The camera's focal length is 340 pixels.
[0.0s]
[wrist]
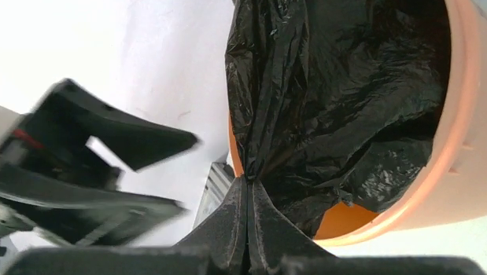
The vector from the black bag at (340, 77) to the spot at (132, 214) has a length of 16 cm.
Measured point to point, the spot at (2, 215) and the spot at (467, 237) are 46 cm apart.
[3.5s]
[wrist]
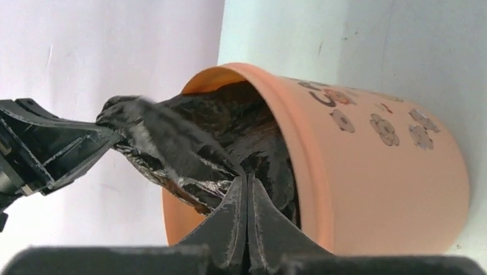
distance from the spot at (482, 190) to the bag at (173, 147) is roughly 30 cm
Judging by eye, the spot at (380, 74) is 42 cm from the camera.
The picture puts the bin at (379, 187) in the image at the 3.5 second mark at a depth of 23 cm.
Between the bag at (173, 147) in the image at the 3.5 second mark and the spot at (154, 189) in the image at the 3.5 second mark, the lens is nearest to the bag at (173, 147) in the image at the 3.5 second mark.
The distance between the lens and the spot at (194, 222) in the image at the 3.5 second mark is 38 cm.
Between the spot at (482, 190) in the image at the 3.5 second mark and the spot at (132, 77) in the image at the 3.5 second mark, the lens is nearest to the spot at (482, 190) in the image at the 3.5 second mark.
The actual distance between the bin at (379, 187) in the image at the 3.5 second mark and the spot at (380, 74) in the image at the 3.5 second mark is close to 24 cm.
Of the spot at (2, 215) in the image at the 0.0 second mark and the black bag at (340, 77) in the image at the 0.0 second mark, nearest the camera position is the black bag at (340, 77) in the image at the 0.0 second mark.
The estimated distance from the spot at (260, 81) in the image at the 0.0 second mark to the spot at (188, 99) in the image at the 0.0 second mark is 68 cm.
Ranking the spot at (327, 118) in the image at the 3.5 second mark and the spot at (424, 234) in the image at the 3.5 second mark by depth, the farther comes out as the spot at (424, 234) in the image at the 3.5 second mark.
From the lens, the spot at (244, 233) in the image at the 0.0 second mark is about 9 cm away.
